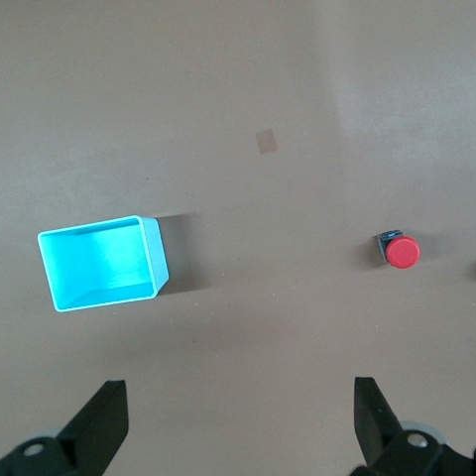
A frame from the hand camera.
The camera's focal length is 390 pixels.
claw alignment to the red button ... 17.0 cm right and 2.8 cm up.
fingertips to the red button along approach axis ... 28.8 cm.
